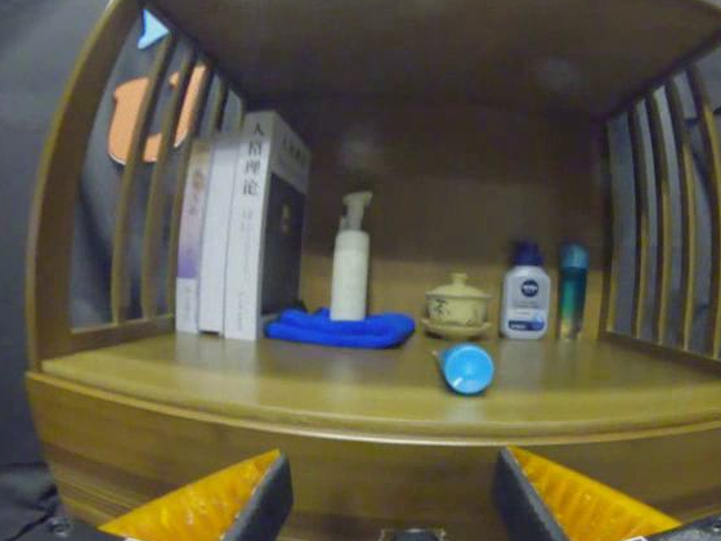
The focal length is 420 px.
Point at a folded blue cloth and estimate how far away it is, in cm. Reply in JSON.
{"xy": [340, 329], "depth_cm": 42.1}
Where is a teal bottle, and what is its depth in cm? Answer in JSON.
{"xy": [573, 290], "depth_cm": 51.3}
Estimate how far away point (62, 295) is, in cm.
22.8
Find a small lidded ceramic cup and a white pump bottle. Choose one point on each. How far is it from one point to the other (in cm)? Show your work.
Small lidded ceramic cup: at (457, 307), depth ≈ 47.1 cm
White pump bottle: at (350, 259), depth ≈ 49.8 cm
Gap in the image plane ≈ 14.1 cm
Depth gap = 49.8 − 47.1 = 2.7 cm
Straight-line distance = √(gap in the image plane² + depth gap²) = √(14.1² + 2.7²) = 14.4 cm
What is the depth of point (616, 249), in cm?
51.3
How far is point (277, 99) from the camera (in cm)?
50.8
